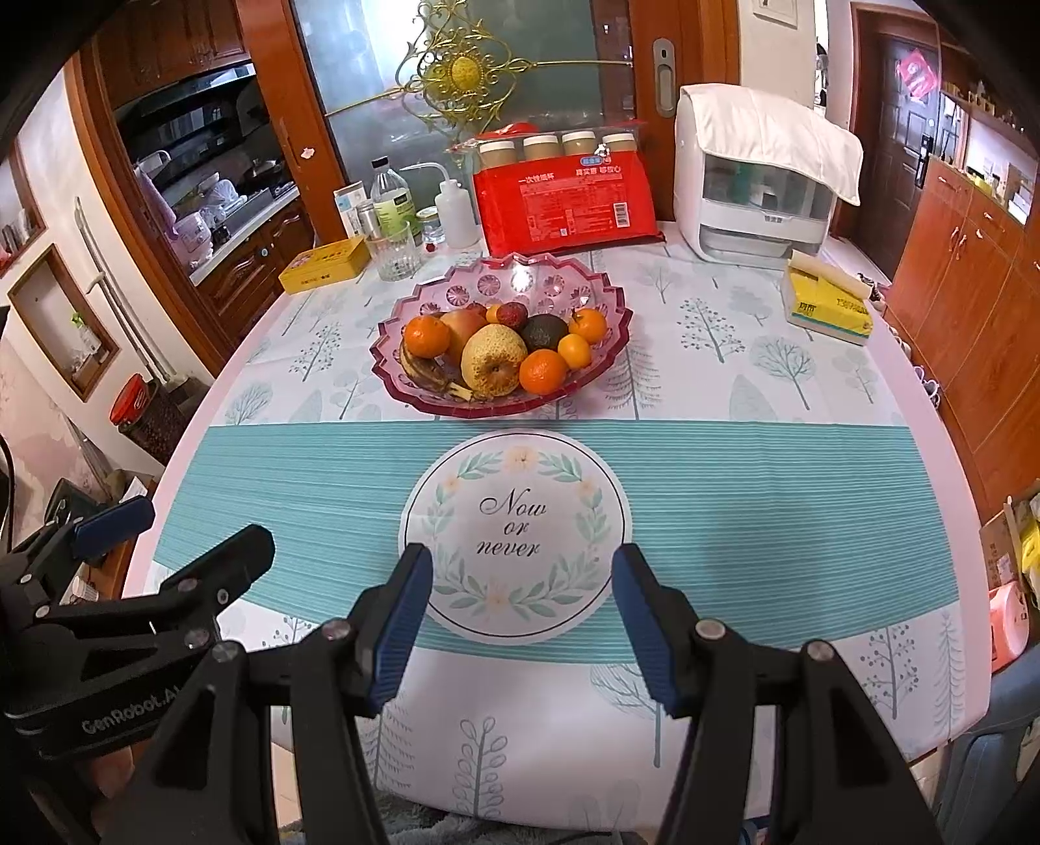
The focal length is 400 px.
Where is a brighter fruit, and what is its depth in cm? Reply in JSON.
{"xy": [493, 356], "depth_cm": 36.6}
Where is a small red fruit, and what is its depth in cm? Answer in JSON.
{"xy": [514, 312], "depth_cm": 38.8}
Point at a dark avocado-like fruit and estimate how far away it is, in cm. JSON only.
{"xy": [543, 329], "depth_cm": 39.6}
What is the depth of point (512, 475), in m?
0.367
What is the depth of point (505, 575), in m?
0.312
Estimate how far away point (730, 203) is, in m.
0.441
